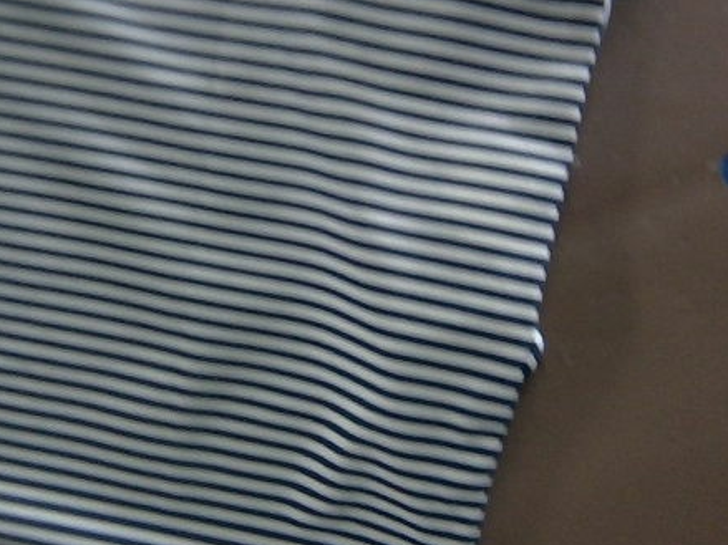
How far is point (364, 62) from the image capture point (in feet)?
0.84

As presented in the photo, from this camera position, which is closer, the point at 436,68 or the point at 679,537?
the point at 436,68

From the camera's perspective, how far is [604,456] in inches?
10.77

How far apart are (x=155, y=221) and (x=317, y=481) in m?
0.11

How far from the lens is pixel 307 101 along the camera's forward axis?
0.26 m

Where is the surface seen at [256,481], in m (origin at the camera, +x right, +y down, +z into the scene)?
(-0.038, 0.073, 0.274)

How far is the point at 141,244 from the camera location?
0.26 meters

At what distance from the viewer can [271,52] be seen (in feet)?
0.83

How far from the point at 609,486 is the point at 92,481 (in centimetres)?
18.1

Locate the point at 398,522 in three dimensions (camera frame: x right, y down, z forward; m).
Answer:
(0.012, 0.087, 0.276)

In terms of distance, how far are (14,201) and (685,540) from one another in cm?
26.1

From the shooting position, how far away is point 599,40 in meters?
0.25

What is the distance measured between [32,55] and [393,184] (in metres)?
0.13

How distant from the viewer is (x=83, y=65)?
25.4 cm

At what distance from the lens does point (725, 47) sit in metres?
0.26

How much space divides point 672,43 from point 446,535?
0.602ft

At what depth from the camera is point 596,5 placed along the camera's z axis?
253 millimetres

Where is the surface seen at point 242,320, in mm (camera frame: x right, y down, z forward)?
(-42, 17, 266)

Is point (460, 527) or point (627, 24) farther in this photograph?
point (460, 527)

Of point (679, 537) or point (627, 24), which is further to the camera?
point (679, 537)

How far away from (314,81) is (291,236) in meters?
0.05
